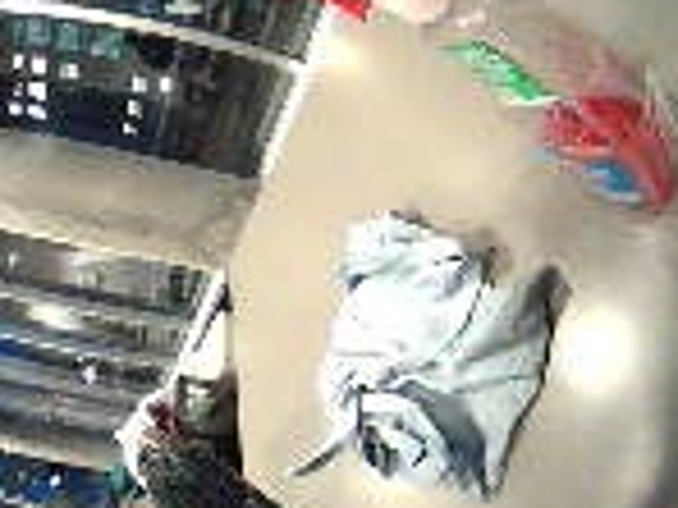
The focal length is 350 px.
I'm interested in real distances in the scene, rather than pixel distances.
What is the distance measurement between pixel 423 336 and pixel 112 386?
5.280 metres

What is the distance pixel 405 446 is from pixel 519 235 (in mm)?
222

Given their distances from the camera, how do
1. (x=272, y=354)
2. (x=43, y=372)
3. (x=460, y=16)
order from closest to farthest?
1. (x=460, y=16)
2. (x=272, y=354)
3. (x=43, y=372)

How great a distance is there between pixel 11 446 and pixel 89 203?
18.727 ft

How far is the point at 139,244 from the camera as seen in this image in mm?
1726

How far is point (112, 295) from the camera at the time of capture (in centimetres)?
316.5

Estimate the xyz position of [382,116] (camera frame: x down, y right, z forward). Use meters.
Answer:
(-0.215, 0.078, 0.549)

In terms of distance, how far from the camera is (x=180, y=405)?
1.547 meters

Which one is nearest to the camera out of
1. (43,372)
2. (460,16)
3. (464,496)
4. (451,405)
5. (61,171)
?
(460,16)

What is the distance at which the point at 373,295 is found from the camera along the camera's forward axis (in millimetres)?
418

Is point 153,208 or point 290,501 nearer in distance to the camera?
point 290,501

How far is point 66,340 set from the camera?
10.422 feet

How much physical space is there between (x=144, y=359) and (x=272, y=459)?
3877 millimetres

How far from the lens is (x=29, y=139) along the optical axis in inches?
51.92

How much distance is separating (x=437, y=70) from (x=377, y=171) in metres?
0.169

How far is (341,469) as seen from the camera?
44.3 centimetres

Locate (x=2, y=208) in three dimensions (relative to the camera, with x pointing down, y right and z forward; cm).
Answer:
(-24.6, -176.9, 126.0)

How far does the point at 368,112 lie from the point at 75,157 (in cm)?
168.8

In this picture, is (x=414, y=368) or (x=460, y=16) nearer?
(x=460, y=16)

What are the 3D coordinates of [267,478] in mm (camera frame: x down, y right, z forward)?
(435, -107, 598)

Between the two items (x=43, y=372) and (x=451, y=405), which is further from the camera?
(x=43, y=372)

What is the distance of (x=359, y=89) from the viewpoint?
620mm

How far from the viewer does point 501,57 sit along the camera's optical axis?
5.11 inches
